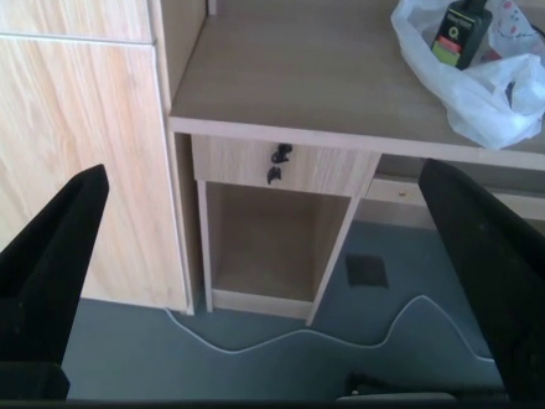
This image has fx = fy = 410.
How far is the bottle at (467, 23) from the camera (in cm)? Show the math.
Actual size: about 6.6 cm
Edges: (445, 14), (486, 32)
Apparent size = sqrt((486 - 445)^2 + (32 - 14)^2) = 45 px
Depth = focal length * actual size / apparent size = 410 * 6.6 / 45 = 60.1 cm
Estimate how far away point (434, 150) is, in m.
0.569
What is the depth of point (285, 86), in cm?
64.2
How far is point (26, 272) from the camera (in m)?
0.090
